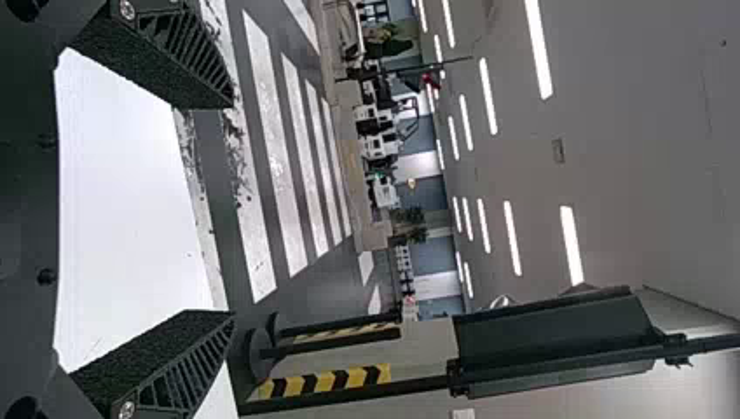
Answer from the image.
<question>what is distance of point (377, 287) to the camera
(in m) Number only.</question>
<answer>8.78</answer>
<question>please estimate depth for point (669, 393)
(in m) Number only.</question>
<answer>2.05</answer>
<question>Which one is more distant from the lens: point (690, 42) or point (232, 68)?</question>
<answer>point (232, 68)</answer>
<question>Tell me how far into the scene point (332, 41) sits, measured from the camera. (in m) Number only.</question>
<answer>7.17</answer>
